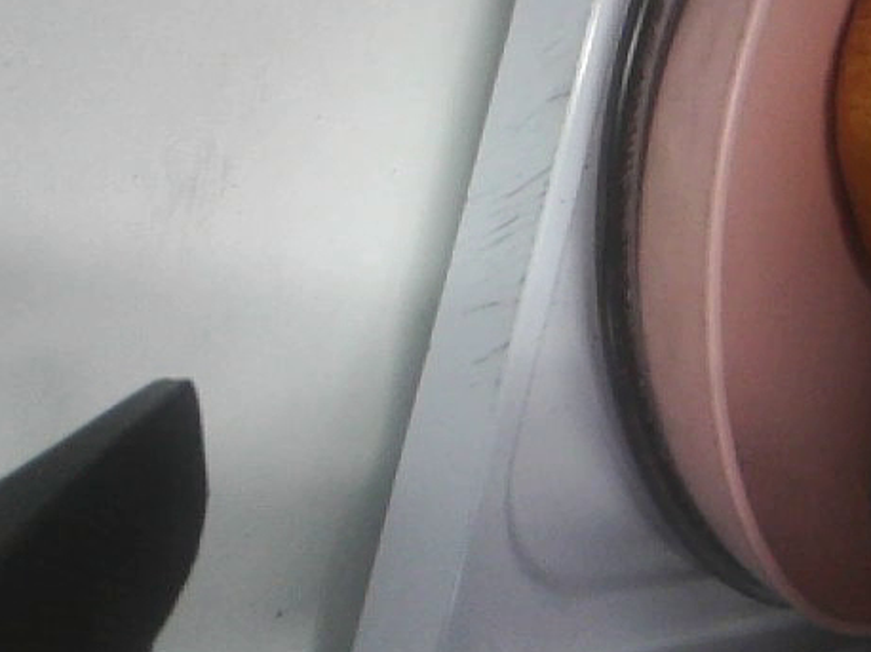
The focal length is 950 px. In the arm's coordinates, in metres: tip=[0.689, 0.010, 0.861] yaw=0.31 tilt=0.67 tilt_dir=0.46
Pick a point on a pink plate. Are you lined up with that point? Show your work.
Pink plate: at (776, 341)
Spot straight below the gripper: (222, 235)
Offset right in the image ≈ 0.112 m
Offset up in the image ≈ -0.033 m
Image right, in the arm's axes = (cos(yaw), sin(yaw)) = (cos(0.31), sin(0.31)) = (0.952, 0.305)
Image up, in the arm's axes = (-sin(yaw), cos(yaw)) = (-0.305, 0.952)
Move = offset right × image right + offset up × image up = 0.112 × (0.952, 0.305) + (-0.033) × (-0.305, 0.952) = (0.117, 0.003) m
Target = tip + move = (0.689, 0.010) + (0.117, 0.003) = (0.806, 0.013) m
Distance to move = √(0.117² + 0.003²) = 0.117 m
Lined up (within 0.02 m)? 0.117 ≥ 0.02, so no
